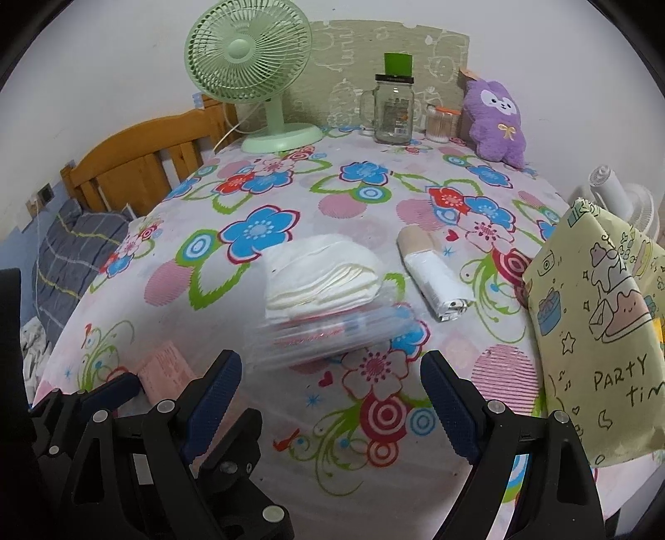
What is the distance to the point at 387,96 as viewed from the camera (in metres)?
0.356

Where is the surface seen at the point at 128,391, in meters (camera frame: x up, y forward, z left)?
(-0.074, 0.126, 0.141)

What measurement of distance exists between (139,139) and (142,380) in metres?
0.785

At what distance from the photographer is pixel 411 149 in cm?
40.8

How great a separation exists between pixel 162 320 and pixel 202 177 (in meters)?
0.301

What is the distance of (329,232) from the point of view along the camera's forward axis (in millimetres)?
240

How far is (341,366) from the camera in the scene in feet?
0.496

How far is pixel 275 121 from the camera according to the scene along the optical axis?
1.412 ft

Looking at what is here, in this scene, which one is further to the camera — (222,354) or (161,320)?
(161,320)

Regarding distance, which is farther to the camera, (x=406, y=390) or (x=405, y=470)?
(x=406, y=390)

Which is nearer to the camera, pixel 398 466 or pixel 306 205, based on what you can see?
pixel 398 466

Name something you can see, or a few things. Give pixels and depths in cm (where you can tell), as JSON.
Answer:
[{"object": "green fan", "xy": [254, 79], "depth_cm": 29.2}, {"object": "glass jar", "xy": [393, 112]}, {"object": "cotton-swab cup", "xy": [441, 125], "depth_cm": 42.4}, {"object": "purple plush", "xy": [497, 119], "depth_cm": 34.6}]

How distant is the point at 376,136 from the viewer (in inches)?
16.70

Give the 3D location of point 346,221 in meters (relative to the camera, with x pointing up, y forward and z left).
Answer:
(0.063, 0.251, -0.016)

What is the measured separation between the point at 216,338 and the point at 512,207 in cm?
37.2

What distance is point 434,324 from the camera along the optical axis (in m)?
0.167

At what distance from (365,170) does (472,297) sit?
0.251 m

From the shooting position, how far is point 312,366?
152 millimetres
